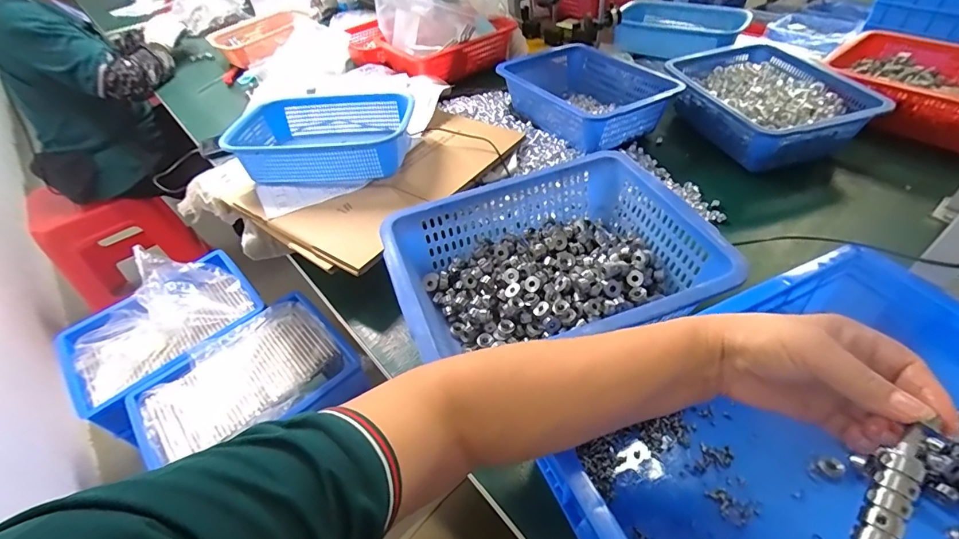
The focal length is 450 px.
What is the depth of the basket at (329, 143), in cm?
77.2
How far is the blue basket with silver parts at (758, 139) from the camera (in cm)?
81.8
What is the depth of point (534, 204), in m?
0.505
